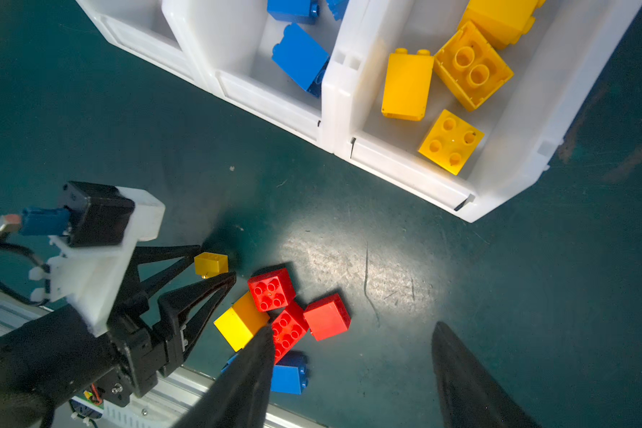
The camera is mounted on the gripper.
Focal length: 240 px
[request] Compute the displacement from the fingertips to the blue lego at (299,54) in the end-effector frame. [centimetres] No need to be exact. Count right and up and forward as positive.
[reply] (-4, 10, 16)
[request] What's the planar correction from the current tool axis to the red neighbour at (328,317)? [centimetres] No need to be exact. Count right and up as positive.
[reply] (-2, -11)
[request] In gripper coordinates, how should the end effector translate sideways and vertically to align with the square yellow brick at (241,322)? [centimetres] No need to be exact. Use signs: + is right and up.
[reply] (-11, -12)
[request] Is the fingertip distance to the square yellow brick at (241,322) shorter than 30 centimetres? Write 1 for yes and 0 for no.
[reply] 1
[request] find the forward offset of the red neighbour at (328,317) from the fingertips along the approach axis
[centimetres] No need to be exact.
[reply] 11
